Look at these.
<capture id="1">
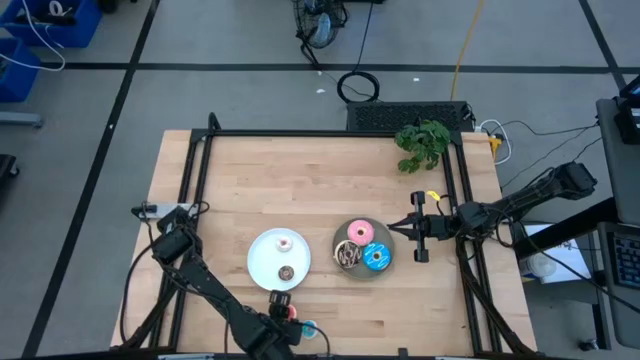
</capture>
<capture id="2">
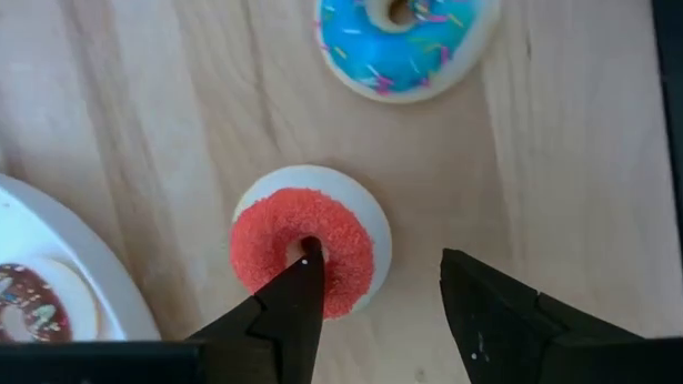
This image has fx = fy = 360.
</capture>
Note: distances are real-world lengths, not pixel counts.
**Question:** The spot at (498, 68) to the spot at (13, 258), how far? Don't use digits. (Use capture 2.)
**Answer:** Twenty centimetres

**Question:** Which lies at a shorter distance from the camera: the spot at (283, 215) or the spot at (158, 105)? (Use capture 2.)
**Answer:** The spot at (283, 215)

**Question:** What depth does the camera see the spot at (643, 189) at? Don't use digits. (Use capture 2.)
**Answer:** Ten centimetres

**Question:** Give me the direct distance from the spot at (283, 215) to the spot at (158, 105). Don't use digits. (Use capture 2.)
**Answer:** Seven centimetres

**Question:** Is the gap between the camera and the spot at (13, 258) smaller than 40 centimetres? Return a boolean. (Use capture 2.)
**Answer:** True

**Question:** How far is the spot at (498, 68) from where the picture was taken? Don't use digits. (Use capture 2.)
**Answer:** Eleven centimetres

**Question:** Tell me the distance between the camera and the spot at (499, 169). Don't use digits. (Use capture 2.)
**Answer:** Eleven centimetres

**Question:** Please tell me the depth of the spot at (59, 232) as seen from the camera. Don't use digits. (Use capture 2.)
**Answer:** Thirteen centimetres

